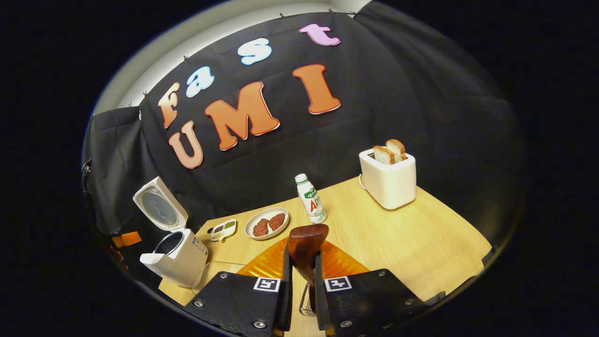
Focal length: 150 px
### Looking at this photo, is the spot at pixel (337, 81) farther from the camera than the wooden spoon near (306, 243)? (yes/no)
Yes.

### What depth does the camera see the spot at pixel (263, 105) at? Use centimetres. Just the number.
64.2

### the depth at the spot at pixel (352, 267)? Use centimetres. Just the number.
8.3

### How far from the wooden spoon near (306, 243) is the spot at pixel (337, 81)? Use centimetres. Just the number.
77.8

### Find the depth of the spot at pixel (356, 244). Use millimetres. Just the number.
335

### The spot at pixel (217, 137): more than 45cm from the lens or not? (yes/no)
Yes.

